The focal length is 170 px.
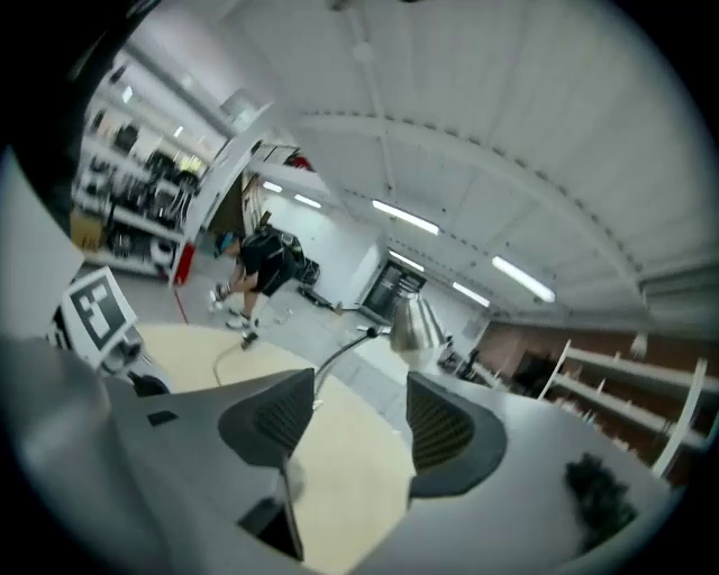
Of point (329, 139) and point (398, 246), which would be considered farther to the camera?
point (398, 246)

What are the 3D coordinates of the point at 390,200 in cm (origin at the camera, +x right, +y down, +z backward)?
(57.2, -186.2, -329.4)

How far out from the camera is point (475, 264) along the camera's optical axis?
3524 millimetres

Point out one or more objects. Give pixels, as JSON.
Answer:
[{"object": "shade", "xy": [418, 325]}]

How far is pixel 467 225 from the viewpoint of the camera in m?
2.505

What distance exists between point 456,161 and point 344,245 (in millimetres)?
3776

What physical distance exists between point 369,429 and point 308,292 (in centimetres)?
455.2

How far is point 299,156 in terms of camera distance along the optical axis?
4.891 m

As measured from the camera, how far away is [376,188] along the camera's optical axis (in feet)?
10.238

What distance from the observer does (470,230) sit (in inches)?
102.53

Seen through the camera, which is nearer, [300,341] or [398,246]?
[300,341]

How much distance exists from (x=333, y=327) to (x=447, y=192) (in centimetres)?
339.7

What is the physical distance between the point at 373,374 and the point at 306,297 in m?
4.059

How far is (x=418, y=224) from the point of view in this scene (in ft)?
8.453

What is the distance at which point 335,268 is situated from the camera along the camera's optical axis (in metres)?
4.943

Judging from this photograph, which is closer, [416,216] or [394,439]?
[394,439]

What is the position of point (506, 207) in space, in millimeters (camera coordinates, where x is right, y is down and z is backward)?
(1774, -1019, -1612)

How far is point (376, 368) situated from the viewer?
1058 millimetres
